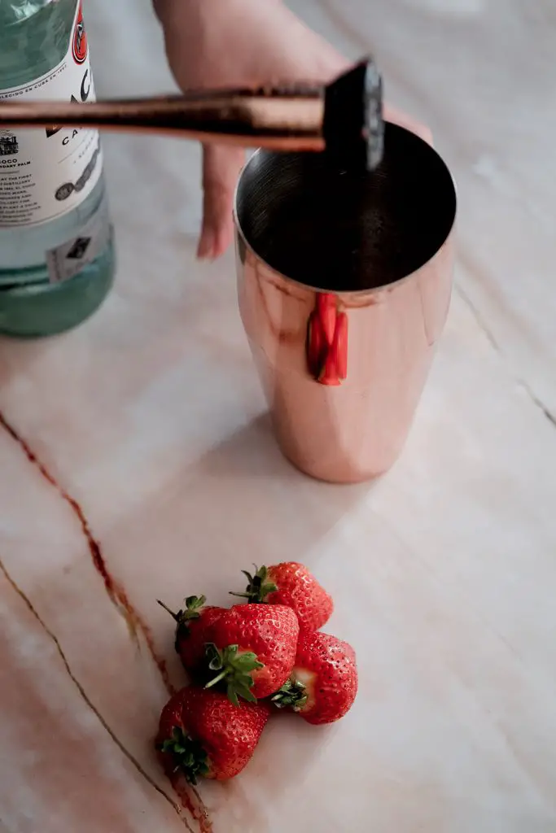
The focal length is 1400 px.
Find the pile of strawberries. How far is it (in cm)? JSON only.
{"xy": [252, 671], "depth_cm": 56.1}
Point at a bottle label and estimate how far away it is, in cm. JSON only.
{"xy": [80, 246], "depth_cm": 65.7}
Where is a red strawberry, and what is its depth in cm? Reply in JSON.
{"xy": [208, 734], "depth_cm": 56.1}
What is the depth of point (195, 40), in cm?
68.9
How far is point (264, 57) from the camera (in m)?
0.683
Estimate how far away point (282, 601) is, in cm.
59.2
